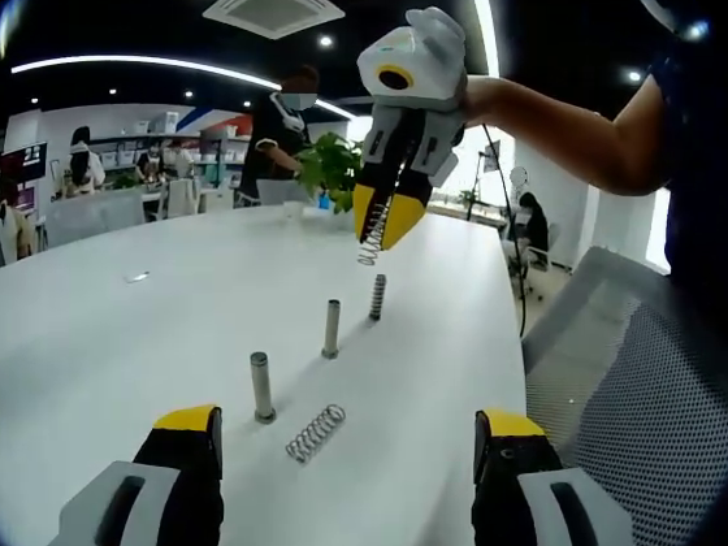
[request] What distance is there between the loose spring @ (315,432) and the spot at (286,57) (m)?
[reply] 4.721 m
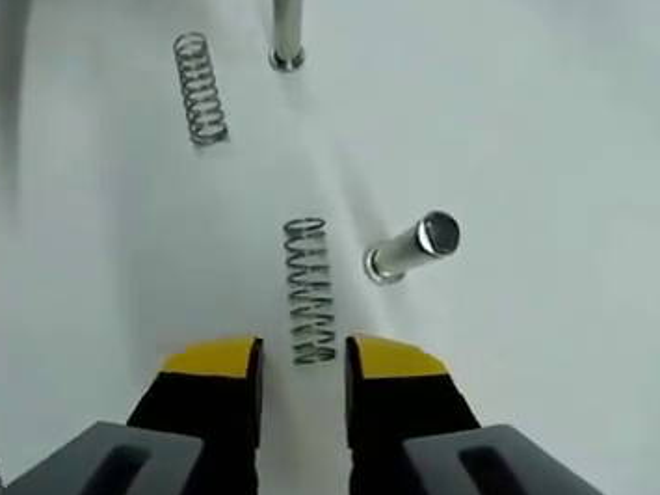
[request] What distance is there between the spot at (493,300) and the spot at (564,324) (m)?
[reply] 0.041 m
